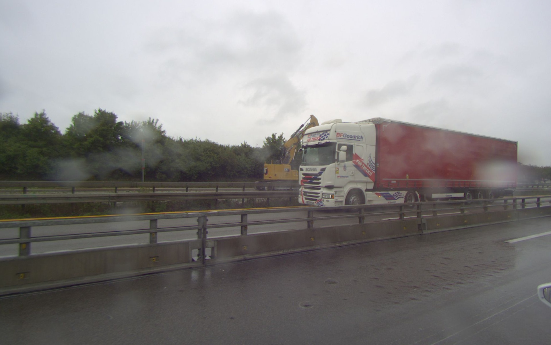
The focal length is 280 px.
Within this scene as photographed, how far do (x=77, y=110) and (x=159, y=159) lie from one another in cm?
975

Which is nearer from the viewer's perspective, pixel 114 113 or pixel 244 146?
pixel 114 113

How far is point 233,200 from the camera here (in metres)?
13.4

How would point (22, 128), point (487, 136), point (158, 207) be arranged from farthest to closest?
point (22, 128) → point (487, 136) → point (158, 207)

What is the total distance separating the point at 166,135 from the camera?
3586 centimetres

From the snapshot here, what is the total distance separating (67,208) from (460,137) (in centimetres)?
1928

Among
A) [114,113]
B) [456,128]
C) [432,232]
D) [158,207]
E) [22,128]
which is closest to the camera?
[432,232]

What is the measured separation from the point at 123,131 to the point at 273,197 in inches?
1041

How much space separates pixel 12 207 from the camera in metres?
9.48

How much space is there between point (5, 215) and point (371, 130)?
13.7m

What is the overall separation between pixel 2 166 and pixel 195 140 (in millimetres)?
19879

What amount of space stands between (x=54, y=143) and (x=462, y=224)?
36084mm

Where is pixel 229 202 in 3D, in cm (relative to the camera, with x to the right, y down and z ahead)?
(-220, 125, 1301)

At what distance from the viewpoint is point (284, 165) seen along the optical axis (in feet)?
94.9

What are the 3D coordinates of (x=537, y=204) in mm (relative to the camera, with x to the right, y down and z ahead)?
(10936, 1202, 11890)

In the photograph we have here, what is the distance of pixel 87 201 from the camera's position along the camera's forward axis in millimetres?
10565

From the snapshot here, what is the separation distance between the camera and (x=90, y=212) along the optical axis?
1011 centimetres

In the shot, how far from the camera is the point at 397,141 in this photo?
13.3 metres

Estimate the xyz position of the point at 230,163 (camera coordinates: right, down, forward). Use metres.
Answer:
(-6.44, -1.51, 38.70)

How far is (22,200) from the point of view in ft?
29.9

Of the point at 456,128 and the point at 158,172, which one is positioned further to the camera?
the point at 158,172

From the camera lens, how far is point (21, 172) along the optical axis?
92.4 feet

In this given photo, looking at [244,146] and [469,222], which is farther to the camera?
[244,146]
